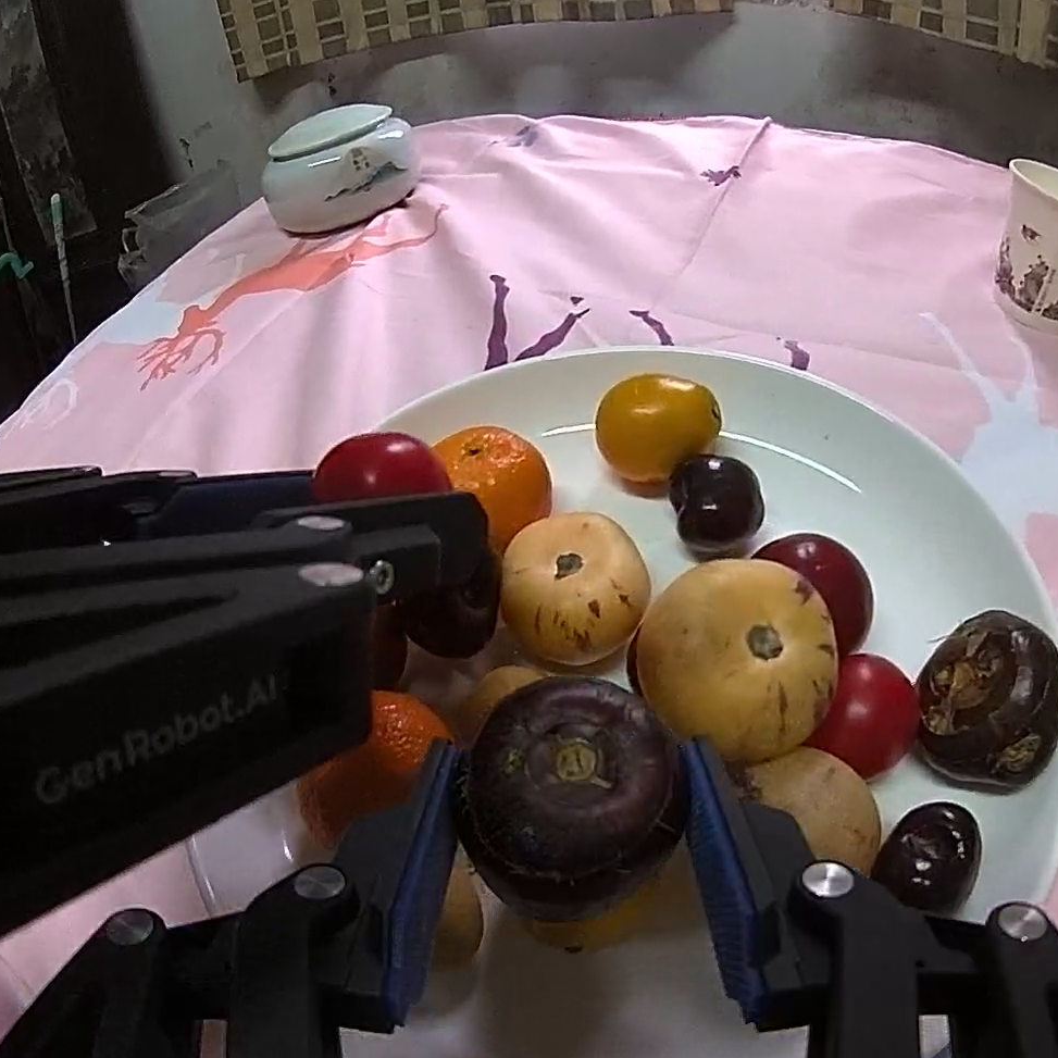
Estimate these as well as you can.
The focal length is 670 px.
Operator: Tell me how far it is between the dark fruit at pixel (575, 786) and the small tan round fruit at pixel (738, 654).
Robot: 50 mm
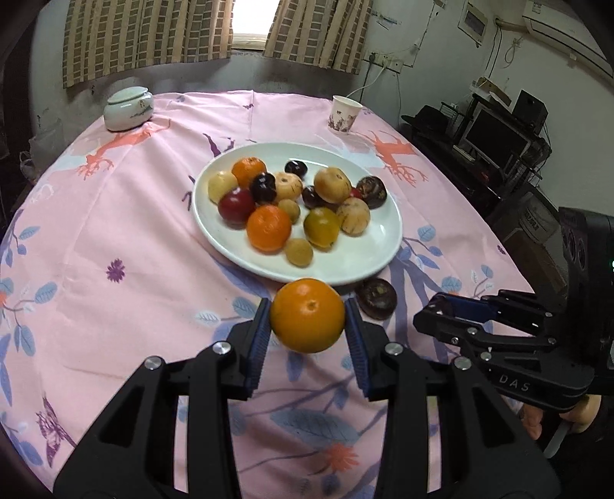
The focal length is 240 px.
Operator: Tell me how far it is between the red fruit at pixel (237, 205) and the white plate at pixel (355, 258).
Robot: 138 mm
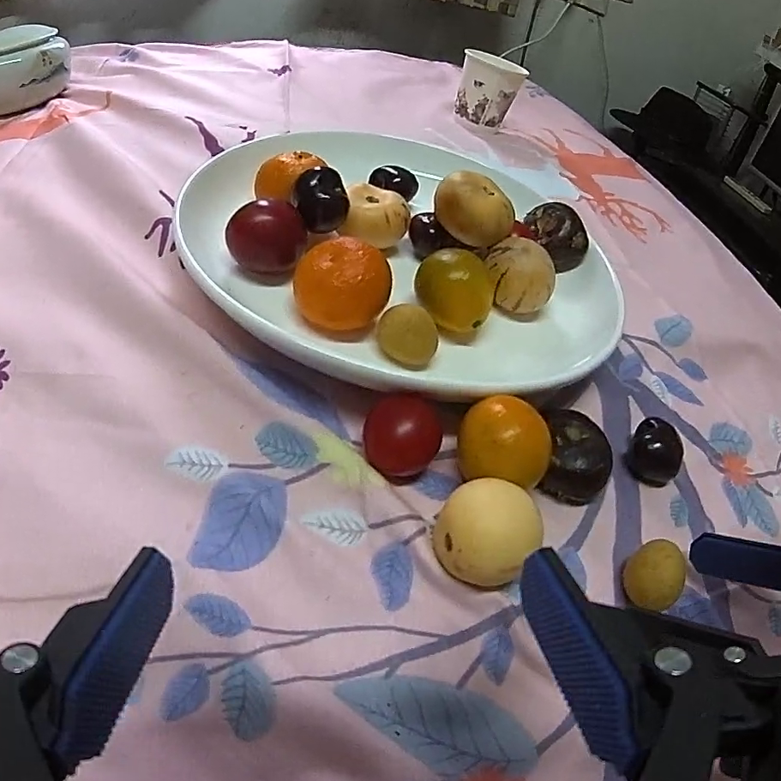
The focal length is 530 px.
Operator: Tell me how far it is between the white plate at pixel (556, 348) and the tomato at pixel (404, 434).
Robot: 123 mm
